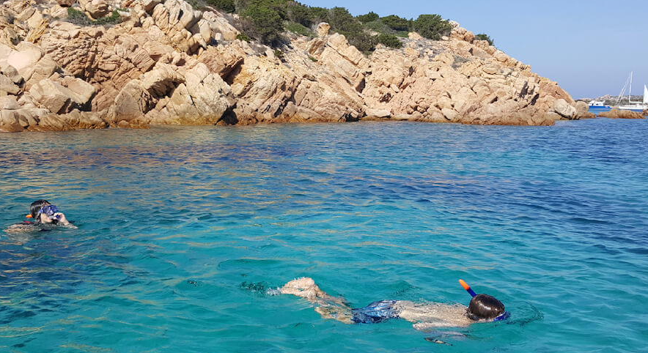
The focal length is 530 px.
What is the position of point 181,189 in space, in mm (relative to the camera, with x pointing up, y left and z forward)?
(-375, 4180, 15998)

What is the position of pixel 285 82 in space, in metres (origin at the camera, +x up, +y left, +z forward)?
(7.54, 3.04, 42.93)

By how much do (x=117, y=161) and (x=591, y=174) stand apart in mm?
18194

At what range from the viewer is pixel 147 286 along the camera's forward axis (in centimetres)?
839

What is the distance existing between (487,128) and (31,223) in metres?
38.9

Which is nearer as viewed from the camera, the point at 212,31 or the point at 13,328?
the point at 13,328

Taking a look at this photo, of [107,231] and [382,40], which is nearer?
[107,231]

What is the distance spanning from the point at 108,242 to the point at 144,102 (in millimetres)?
26015

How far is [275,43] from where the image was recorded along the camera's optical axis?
50750 millimetres

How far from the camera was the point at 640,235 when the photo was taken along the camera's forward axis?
11349 millimetres

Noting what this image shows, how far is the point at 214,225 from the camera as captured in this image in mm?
12083

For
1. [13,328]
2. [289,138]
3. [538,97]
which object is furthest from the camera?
[538,97]

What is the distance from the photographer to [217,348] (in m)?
6.48

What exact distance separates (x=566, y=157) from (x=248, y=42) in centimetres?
2942

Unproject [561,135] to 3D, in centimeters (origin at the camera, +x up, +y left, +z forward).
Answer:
(318, -1822, 3985)

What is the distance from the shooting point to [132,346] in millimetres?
6502

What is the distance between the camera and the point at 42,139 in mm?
26120

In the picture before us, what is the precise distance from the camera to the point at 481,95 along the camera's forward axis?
163ft

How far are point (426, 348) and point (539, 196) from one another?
1079 cm

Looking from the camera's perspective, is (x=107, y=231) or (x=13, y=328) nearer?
(x=13, y=328)

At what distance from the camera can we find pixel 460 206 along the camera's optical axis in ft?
47.3

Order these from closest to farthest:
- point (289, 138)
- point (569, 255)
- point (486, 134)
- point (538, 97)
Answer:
point (569, 255) → point (289, 138) → point (486, 134) → point (538, 97)

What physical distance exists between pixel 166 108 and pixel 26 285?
28979mm
